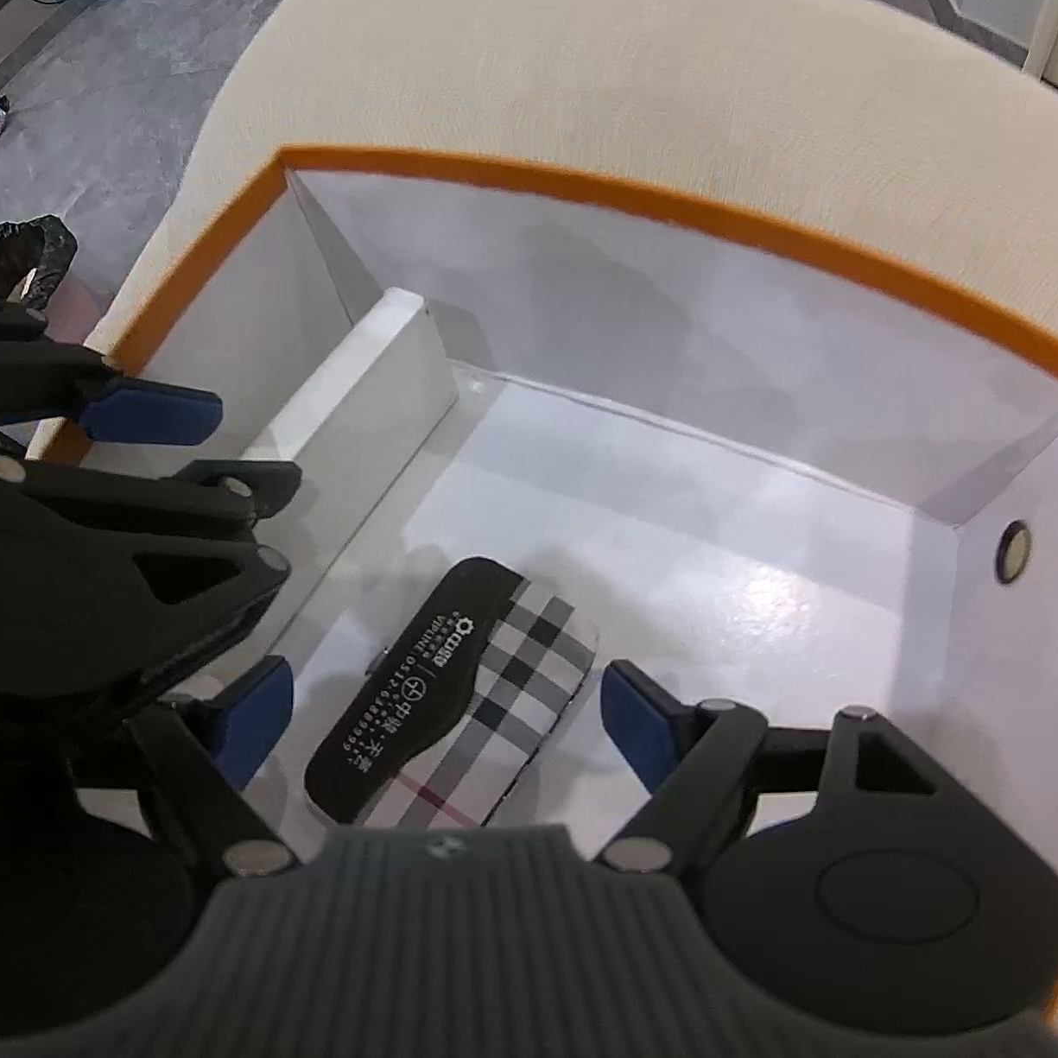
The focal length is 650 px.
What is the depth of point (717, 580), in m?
0.216
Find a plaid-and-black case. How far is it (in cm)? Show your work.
Pixel: (476, 681)
Opposite edges: (383, 661), (526, 764)
Size in pixels = √((526 - 383)² + (764 - 661)²) = 176 px
True size ≈ 5.4 cm
Depth = focal length × true size / size in pixels = 650 × 5.4 / 176 = 19.9 cm
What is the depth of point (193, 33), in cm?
120.8
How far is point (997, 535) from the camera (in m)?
0.177
